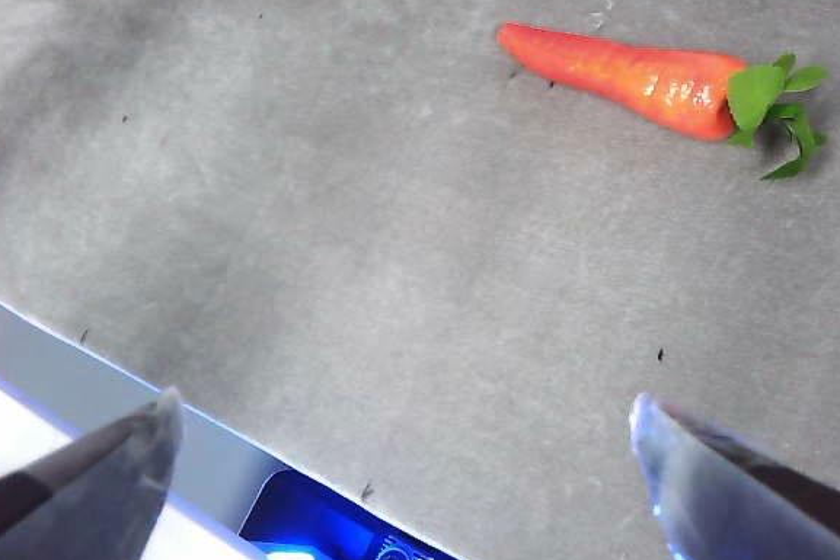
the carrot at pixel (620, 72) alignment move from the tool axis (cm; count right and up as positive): 11, 5
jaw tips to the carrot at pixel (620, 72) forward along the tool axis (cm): 23
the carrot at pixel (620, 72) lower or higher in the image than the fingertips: higher
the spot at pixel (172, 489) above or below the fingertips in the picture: below
